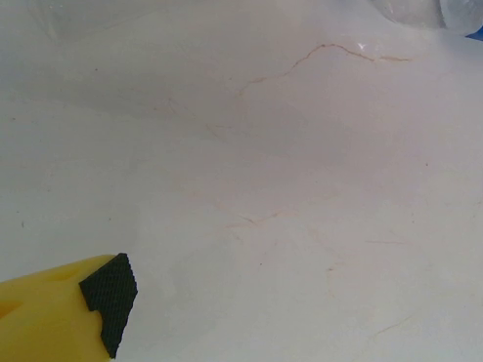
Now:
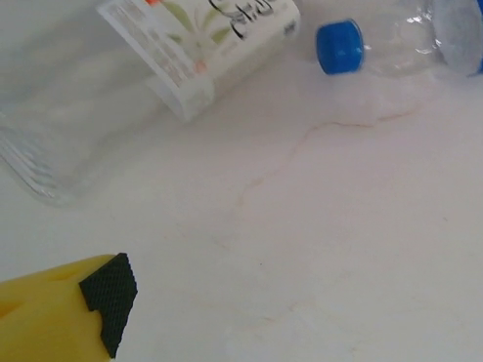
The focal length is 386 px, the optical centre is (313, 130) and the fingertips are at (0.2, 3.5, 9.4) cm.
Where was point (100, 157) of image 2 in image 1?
[95, 3]
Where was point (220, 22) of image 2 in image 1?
out of view
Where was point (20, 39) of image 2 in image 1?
out of view
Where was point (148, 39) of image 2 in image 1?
out of view
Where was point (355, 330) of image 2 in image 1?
[334, 250]
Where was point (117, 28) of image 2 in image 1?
out of view
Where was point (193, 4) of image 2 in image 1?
out of view
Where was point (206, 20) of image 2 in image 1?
out of view
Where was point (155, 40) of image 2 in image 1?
out of view
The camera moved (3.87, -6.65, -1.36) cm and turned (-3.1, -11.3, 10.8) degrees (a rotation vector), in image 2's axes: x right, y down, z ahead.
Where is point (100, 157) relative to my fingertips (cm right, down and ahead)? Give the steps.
Same point in image 1: (95, 3)
Lens distortion: small
Corrected for the turn = (95, 3) rotated by (3.1, 11.3, -10.8) degrees = (164, 26)
Shift in y = 26 - 157 = -131 px
Pixels from centre = 26 - 130 = -104 px
Depth = (focal length * move down - pixels from centre * move ahead) / shift = (386 * (-6.65) - (-104) * (-1.36)) / (-131) = (-2566.9 - 141.44) / (-131) = -2708.34 / (-131) = 20.7 cm
Right of the camera: about -11.6 cm
Down from the camera: about 1.5 cm
Offset = (right, down, depth) - fingertips = (-11.6, 1.5, 20.7) - (0.2, 3.5, 9.4) = (-11.8, -2.0, 11.3) cm
Would the fingertips close on that exact spot? no
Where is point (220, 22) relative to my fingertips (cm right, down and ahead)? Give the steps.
Same point in image 1: out of view, so can't triangulate
Depth: about 18.7 cm
Right of the camera = (x - centre x) * depth / focal length = (220 - 313) * 18.7 / 386 = -4.5 cm
Down from the camera = (y - centre y) * depth / focal length = (22 - 130) * 18.7 / 386 = -5.2 cm
Offset = (right, down, depth) - fingertips = (-4.5, -5.2, 18.7) - (0.2, 3.5, 9.4) = (-4.7, -8.7, 9.3) cm
Would the fingertips close on that exact spot? no
